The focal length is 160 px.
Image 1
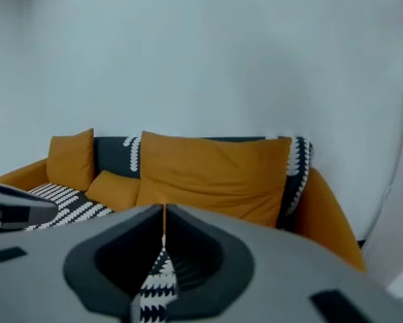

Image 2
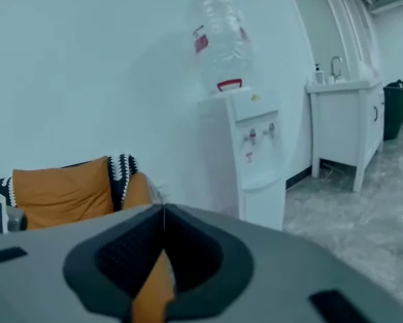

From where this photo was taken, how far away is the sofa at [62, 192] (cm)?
49.0 centimetres

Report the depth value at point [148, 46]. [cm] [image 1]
52.0 centimetres

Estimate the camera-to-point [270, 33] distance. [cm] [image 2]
87.4 centimetres

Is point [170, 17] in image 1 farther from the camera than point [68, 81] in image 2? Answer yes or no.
no

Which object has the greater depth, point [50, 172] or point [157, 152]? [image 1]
point [50, 172]

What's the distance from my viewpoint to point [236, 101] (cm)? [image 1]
54.4 centimetres

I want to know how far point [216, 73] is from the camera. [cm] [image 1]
51.6 centimetres

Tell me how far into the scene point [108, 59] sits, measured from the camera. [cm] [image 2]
56.1 centimetres

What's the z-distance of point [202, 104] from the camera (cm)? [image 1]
58.1 centimetres

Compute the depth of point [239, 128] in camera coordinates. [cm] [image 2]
59.0 centimetres

